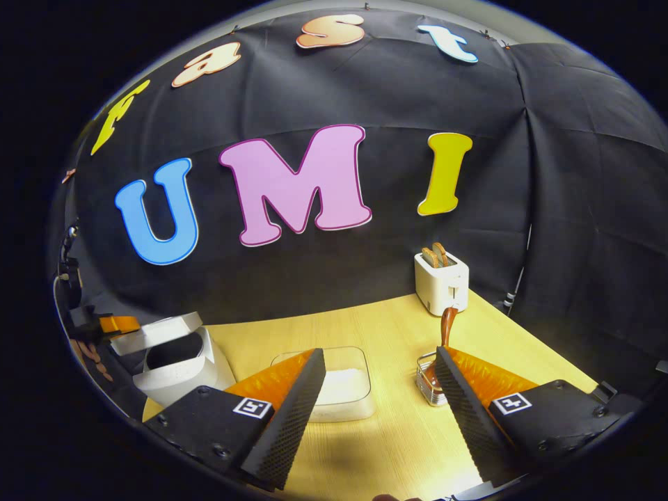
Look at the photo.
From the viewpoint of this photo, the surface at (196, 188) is nineteen inches away.
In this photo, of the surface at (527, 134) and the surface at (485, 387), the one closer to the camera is the surface at (485, 387).
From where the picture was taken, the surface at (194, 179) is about nineteen inches away.
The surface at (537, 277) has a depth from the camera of twenty-one inches.
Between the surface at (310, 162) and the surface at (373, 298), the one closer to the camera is the surface at (310, 162).
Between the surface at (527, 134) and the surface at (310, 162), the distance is thirty inches.
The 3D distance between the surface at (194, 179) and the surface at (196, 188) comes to one inch.
